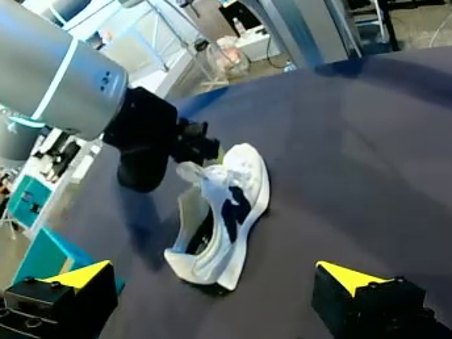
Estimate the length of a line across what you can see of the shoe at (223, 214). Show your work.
Real span ≈ 13.2 cm
Endpoints: (179, 208), (256, 220)
Span in pixels = √((256 − 179)² + (220 − 208)²) = 78 px
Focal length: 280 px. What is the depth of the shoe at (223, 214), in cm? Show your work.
Distance from the camera = focal length × real span / span in pixels = 280 × 13.2 / 78 = 47.4 cm
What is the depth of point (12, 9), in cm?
17.8
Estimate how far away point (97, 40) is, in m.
3.686
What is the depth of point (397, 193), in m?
0.352
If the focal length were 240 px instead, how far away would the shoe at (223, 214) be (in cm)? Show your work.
Distance from the camera = focal length × real span / span in pixels = 240 × 13.2 / 78 = 40.6 cm
